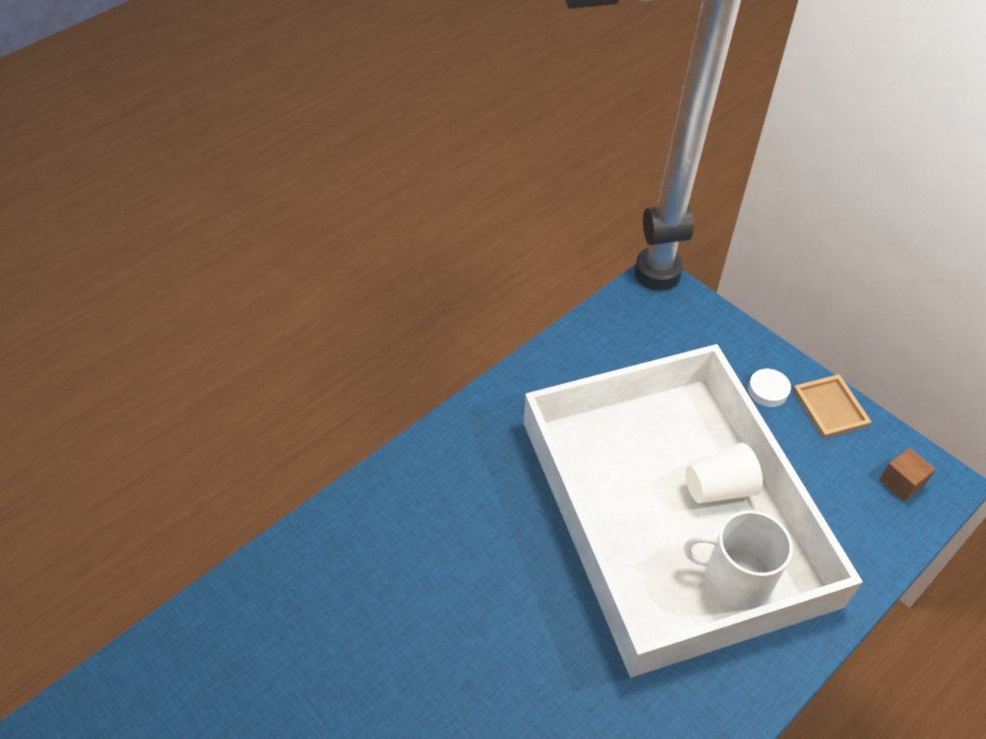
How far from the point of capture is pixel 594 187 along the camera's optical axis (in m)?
2.951

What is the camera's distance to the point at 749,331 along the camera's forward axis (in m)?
1.519

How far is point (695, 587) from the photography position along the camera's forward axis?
1.241 meters

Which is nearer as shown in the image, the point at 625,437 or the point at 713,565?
the point at 713,565

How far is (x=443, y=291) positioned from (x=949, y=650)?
1.530 m

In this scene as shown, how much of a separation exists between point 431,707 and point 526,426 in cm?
42.6

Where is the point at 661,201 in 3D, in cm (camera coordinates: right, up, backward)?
(25.8, 25.6, -144.9)

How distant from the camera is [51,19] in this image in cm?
341.6

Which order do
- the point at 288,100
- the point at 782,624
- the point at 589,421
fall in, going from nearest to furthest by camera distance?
the point at 782,624 < the point at 589,421 < the point at 288,100

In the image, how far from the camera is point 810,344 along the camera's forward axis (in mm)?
1877

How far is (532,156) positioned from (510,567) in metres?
2.020

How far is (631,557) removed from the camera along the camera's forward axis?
1.267m

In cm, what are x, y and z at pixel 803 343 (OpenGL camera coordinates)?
(61.8, 5.3, -189.0)

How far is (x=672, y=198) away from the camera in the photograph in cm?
142.8

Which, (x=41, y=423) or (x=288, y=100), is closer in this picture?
(x=41, y=423)

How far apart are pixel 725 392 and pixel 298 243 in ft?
5.620

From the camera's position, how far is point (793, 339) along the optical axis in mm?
1904
